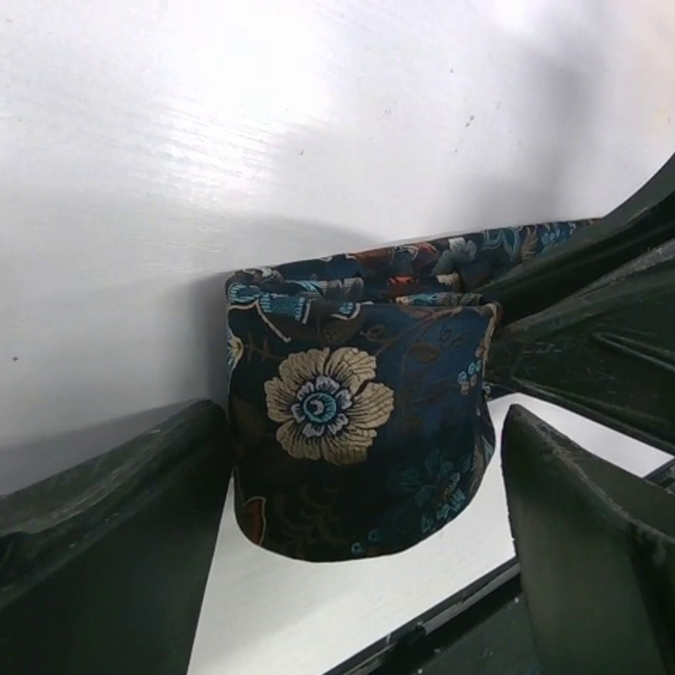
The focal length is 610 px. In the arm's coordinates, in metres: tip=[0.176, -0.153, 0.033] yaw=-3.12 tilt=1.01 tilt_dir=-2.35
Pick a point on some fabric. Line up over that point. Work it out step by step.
Fabric: at (357, 326)
Spot straight below the gripper: (361, 412)
Error right in the image ≈ -0.018 m
Error up in the image ≈ 0.027 m
Image right, in the arm's axes = (cos(yaw), sin(yaw)) = (cos(-3.12), sin(-3.12)) = (-1.000, -0.022)
Image up, in the arm's axes = (-sin(yaw), cos(yaw)) = (0.022, -1.000)
Move = error right × image right + error up × image up = -0.018 × (-1.000, -0.022) + 0.027 × (0.022, -1.000) = (0.019, -0.027) m
Goal = tip + move = (0.176, -0.153) + (0.019, -0.027) = (0.195, -0.180) m
Length of the move = √(0.019² + (-0.027)²) = 0.033 m
Lined up before moving (within 0.02 m)? 0.033 ≥ 0.02, so no
